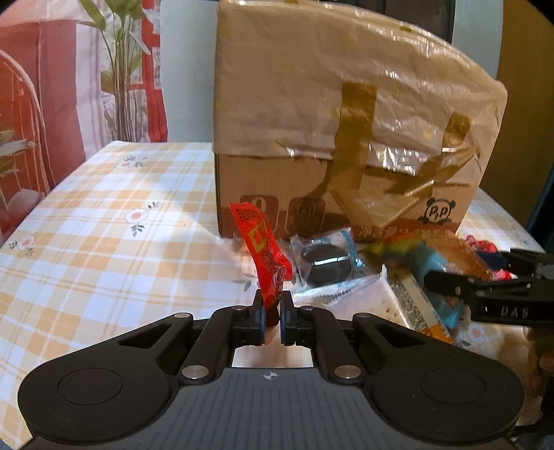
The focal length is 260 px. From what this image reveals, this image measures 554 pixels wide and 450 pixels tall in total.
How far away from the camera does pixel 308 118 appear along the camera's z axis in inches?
7.22

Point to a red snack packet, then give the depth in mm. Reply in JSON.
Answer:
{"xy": [263, 251], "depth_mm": 120}

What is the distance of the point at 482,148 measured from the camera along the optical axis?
194mm

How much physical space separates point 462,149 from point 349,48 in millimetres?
152

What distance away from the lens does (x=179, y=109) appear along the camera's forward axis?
1.06 metres

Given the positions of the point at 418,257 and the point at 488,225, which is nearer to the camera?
the point at 418,257

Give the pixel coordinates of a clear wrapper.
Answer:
(327,265)

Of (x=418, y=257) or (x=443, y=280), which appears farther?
(x=418, y=257)

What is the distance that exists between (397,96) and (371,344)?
0.617ft

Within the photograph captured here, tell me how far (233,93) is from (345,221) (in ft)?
0.52

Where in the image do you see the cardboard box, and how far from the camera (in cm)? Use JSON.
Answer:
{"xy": [346, 145], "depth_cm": 19.6}

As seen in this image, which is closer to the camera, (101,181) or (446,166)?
(446,166)

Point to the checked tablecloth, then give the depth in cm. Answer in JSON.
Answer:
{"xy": [104, 215], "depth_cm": 27.2}

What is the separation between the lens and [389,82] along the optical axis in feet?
0.53

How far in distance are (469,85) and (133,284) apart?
354 mm

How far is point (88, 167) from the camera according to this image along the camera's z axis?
0.38 meters

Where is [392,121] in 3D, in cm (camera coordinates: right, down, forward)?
(10.0, -9.3, 18.2)

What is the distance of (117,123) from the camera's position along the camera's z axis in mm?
531

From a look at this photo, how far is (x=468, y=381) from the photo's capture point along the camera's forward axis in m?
0.04

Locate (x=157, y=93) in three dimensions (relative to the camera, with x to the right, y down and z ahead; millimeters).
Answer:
(-357, -440, 665)

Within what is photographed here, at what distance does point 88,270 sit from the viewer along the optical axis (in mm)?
204
